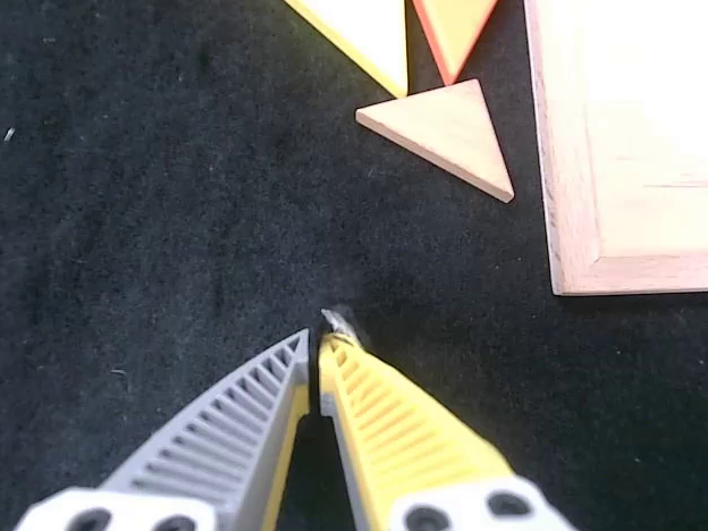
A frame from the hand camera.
<question>Let me know the depth of point (99, 31). [cm] Digits only.</question>
<answer>14.9</answer>
<question>Compute the norm of the vector from point (352, 373) to point (676, 395). [cm] Digits only.</question>
<answer>8.7</answer>
<question>what's the real distance point (512, 158) to point (170, 236)
[cm] Digits only.</question>
<answer>9.6</answer>
<question>How far into the scene is point (676, 395), counting from the camera (cm)? Digits only.</question>
<answer>13.6</answer>
<question>From where the camera stands, is point (144, 376) or point (352, 373) closer?</question>
<answer>point (352, 373)</answer>
<question>How much distance lies between point (144, 376) and point (554, 186), point to point (cm)? Digits only.</question>
<answer>12.0</answer>
<question>How far does the camera sit from point (554, 186) (cm)? Digits only.</question>
<answer>13.9</answer>
